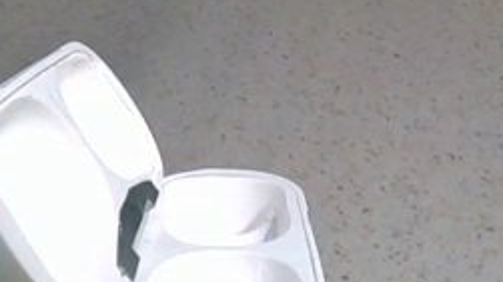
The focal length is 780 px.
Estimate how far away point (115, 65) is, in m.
0.581
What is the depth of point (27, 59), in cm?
60.0
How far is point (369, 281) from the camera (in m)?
0.394
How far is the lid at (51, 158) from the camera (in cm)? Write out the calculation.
Actual size ≈ 2.1 cm
Edge pixels: (3, 86), (131, 278)
Size in the image = √((131 - 3)² + (278 - 86)²) = 231 px
Depth = focal length × actual size / size in the image = 780 × 2.1 / 231 = 7.1 cm
